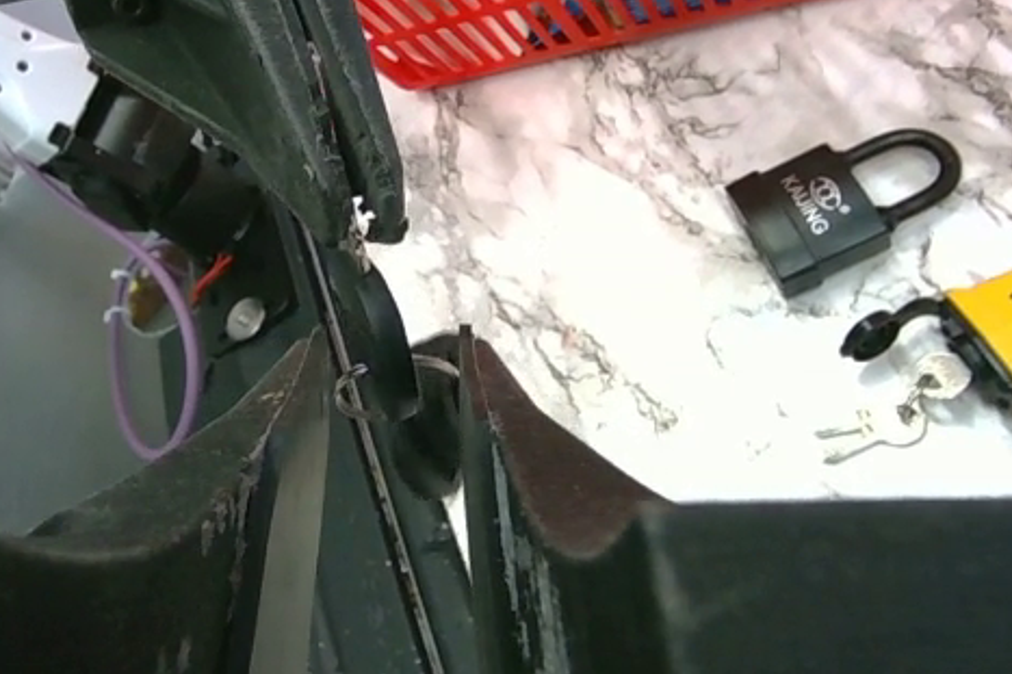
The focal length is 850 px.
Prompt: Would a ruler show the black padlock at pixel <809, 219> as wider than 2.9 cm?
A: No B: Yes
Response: B

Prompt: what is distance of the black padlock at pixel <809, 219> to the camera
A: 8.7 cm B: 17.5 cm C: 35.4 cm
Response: C

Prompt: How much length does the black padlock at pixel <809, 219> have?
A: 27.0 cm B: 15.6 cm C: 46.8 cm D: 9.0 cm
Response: D

